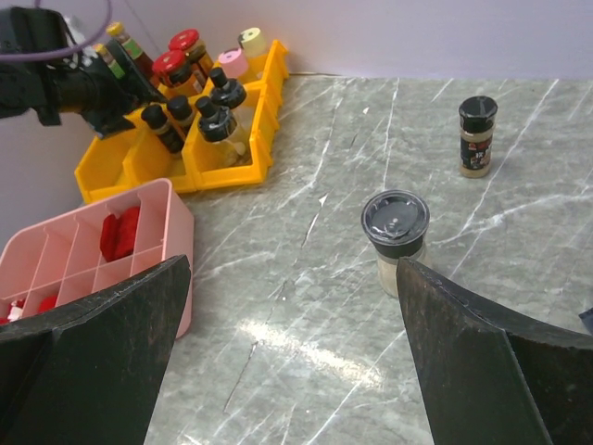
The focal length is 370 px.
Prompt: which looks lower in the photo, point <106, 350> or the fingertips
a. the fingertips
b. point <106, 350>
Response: b

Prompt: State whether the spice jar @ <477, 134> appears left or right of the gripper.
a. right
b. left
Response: a

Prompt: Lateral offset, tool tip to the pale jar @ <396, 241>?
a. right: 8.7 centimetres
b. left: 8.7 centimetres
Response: a

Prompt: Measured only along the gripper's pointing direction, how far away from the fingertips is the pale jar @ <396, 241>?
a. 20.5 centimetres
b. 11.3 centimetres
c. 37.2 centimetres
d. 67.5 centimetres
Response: b

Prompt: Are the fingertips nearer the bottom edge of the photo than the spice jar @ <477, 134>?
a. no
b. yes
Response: b

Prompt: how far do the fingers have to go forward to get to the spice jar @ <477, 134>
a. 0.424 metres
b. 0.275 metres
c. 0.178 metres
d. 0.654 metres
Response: b

